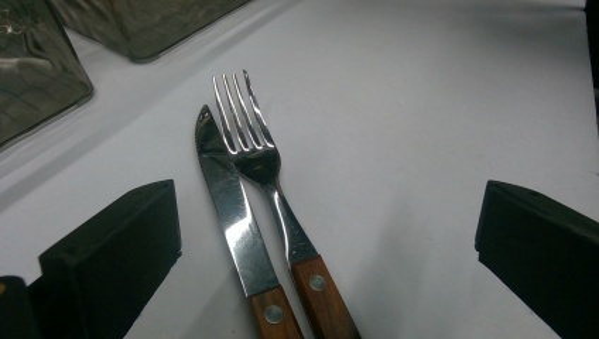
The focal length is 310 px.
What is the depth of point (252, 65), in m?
0.205
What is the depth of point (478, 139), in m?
0.184
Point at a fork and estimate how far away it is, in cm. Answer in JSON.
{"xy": [252, 150], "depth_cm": 15.7}
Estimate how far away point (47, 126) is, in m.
0.157
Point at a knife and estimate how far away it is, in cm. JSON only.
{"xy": [276, 319], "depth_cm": 10.4}
